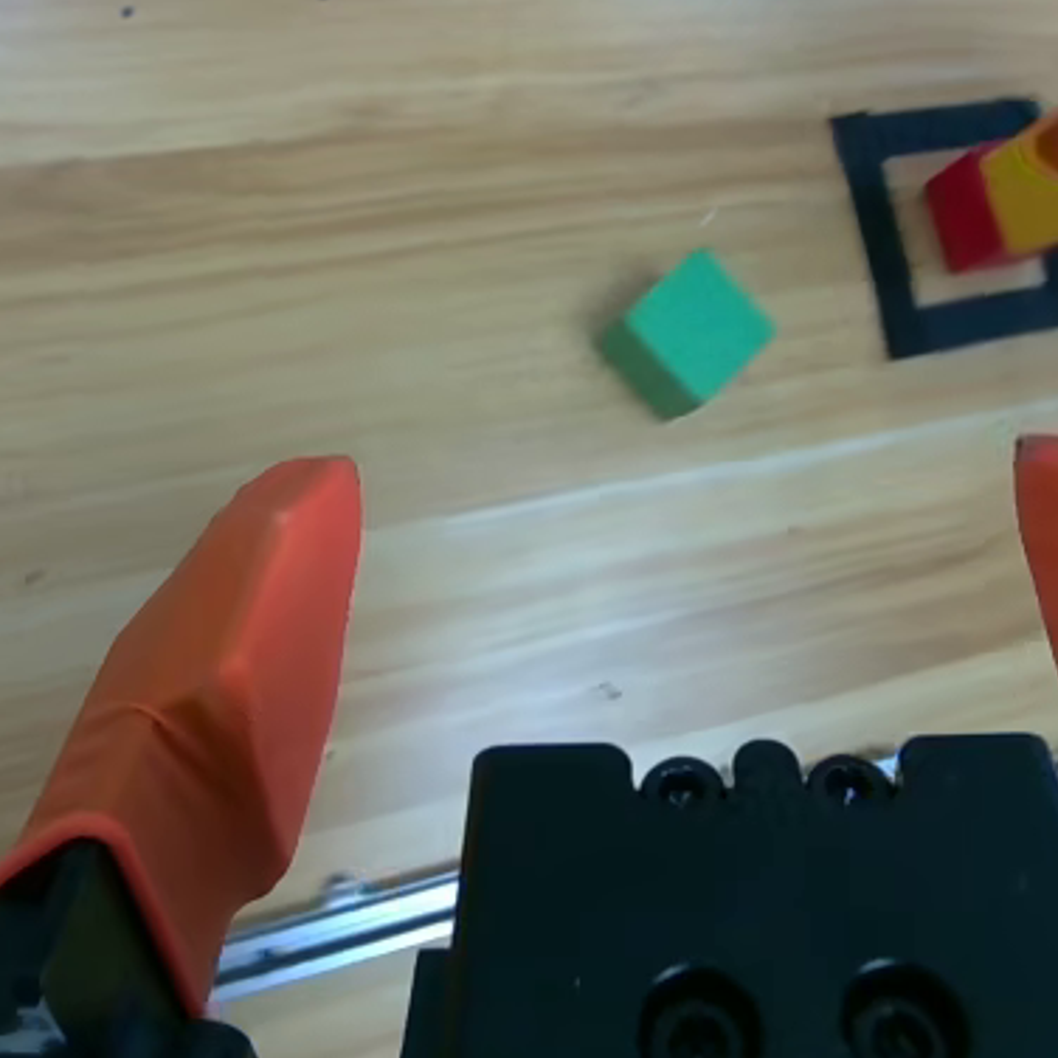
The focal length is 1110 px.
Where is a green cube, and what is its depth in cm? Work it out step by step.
Location: (696, 330)
Edge pixels: (632, 388), (741, 290)
Size in the image = √((741 - 632)² + (388 - 290)²) = 147 px
Physical size ≈ 5.2 cm
Distance from the camera = focal length · physical size / size in the image = 1110 · 5.2 / 147 = 39.3 cm
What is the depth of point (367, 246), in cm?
38.8
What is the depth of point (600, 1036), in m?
0.06
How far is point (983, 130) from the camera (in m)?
0.47
